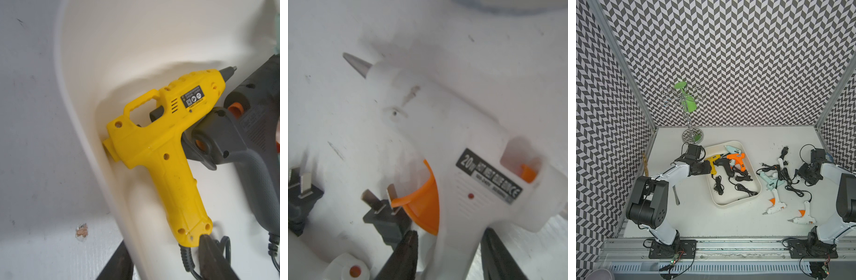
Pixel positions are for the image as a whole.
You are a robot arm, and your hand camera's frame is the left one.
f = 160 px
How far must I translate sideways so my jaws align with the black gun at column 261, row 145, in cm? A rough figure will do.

right by 9 centimetres

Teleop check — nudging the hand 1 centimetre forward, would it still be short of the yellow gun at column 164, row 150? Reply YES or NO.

YES

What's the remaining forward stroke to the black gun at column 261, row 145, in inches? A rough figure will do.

2 inches

